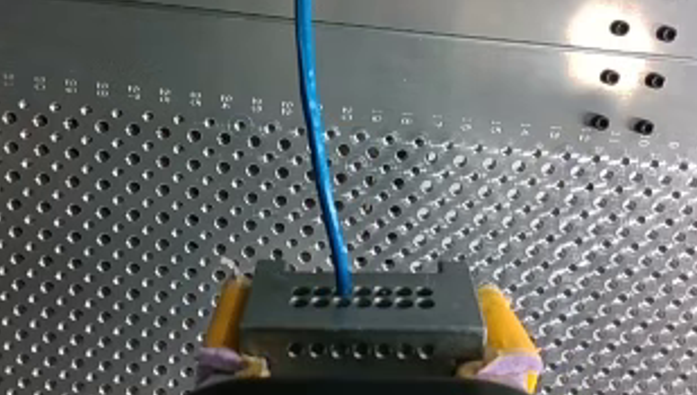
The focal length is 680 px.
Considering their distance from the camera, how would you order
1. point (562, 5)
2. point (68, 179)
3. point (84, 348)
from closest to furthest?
point (562, 5)
point (68, 179)
point (84, 348)

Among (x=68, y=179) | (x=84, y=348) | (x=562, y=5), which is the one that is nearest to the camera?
(x=562, y=5)

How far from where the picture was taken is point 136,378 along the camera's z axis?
508 mm

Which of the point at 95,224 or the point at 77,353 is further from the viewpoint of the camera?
the point at 77,353

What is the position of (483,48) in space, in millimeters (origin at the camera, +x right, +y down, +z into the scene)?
(87, -95, 436)

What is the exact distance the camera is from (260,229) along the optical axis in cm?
47.3

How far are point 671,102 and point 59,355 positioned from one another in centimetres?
46.3

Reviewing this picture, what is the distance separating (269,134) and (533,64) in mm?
178

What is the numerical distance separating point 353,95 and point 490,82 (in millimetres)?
90

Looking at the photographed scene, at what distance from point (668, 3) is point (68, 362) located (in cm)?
48.1

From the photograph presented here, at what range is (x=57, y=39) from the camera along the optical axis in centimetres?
43.4

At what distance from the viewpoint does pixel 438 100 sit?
17.55 inches

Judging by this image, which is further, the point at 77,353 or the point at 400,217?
the point at 77,353

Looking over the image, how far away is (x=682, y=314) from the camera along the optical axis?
49.4 cm

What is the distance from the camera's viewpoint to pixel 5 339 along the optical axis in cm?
49.8

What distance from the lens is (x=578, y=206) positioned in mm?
468

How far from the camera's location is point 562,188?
464 millimetres

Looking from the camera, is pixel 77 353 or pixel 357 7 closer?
pixel 357 7

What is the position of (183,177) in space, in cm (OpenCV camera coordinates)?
(-11.2, -1.4, 46.4)

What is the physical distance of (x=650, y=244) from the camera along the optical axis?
18.76 inches

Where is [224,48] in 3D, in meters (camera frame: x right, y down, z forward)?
(-0.079, -0.095, 0.436)

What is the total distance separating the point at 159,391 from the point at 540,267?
0.977ft

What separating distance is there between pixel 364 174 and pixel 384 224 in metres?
0.039
